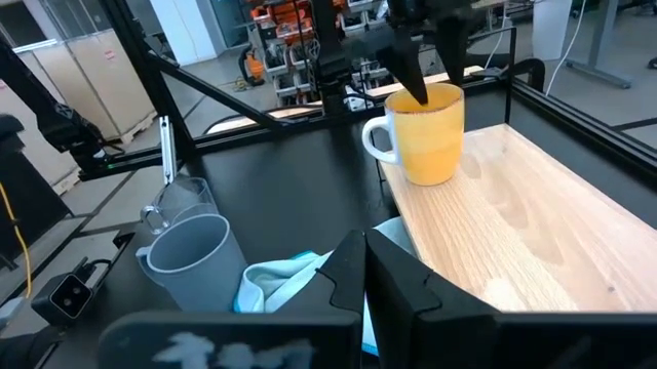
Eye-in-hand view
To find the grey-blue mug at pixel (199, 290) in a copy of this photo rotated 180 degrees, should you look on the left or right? right
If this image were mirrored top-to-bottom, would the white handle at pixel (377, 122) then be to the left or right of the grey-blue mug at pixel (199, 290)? right
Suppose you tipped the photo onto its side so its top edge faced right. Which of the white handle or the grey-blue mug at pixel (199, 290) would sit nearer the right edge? the white handle
